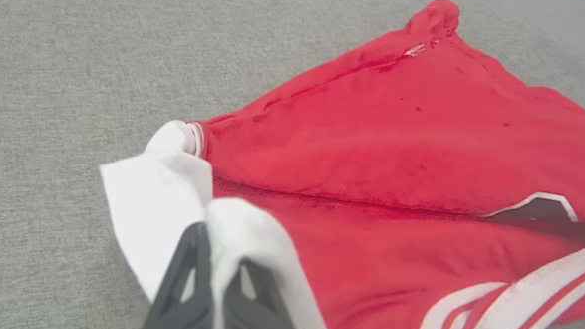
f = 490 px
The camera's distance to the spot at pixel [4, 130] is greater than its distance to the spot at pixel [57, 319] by 0.045 meters.
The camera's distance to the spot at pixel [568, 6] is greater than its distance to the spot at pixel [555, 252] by 0.306 meters.
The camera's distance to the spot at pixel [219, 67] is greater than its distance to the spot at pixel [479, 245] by 0.040 meters.
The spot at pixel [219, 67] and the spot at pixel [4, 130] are 0.130 meters apart.
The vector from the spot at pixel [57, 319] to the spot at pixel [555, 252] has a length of 0.255 meters.
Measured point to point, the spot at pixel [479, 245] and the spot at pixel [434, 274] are 0.033 meters apart.
